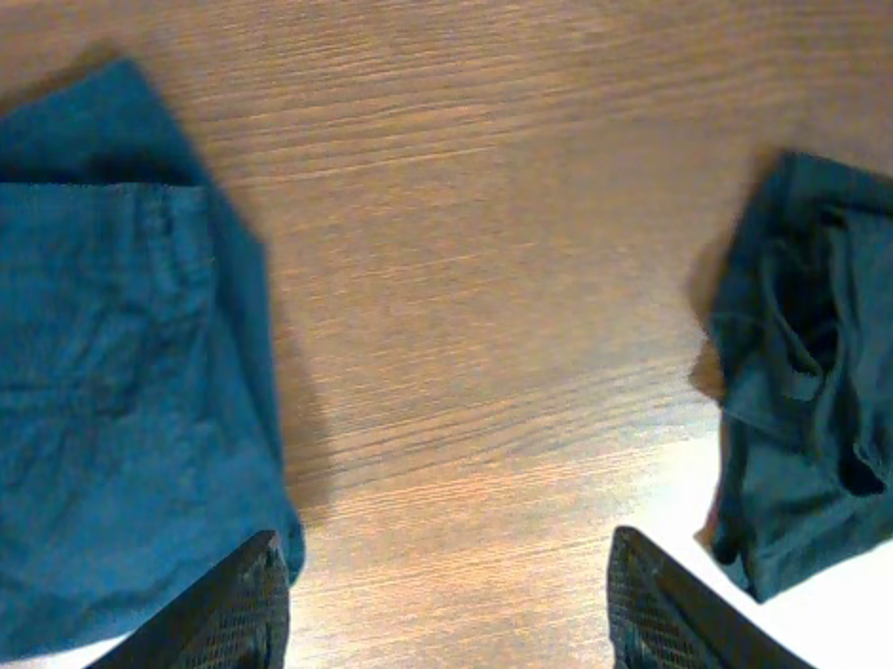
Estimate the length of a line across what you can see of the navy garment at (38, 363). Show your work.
Physical span ≈ 26.8 cm
Opposite edges: (5, 119), (78, 644)
Span in pixels = √((78 − 5)² + (644 − 119)²) = 530 px
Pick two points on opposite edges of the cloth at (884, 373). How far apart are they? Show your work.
Physical span ≈ 20.8 cm
Opposite edges: (884, 179), (884, 540)
Span in pixels = 540 − 179 = 361 px
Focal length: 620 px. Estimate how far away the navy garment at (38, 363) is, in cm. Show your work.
Distance = focal length × physical span ÷ span in pixels = 620 × 26.8 ÷ 530 = 31.4 cm
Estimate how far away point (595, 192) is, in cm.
32.6
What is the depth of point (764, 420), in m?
0.35
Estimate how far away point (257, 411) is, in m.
0.32
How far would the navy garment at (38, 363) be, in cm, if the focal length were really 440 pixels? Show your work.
Distance = focal length × physical span ÷ span in pixels = 440 × 26.8 ÷ 530 = 22.2 cm
